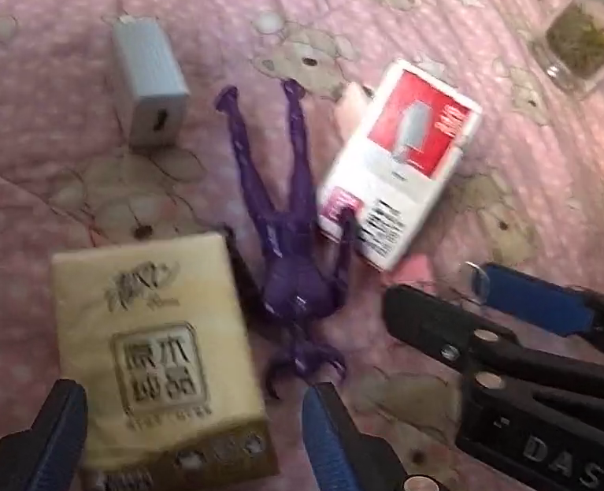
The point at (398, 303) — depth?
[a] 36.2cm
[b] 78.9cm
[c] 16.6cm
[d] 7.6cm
c
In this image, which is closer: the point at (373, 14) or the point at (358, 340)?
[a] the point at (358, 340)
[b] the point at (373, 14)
a
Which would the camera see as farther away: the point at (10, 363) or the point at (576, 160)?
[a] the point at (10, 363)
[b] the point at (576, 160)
b
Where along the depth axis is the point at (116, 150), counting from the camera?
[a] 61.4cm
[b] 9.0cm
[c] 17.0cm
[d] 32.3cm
c
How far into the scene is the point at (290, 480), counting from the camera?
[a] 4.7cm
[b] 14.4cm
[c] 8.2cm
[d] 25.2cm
b
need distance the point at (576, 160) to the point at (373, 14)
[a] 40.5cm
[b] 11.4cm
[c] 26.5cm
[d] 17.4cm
d
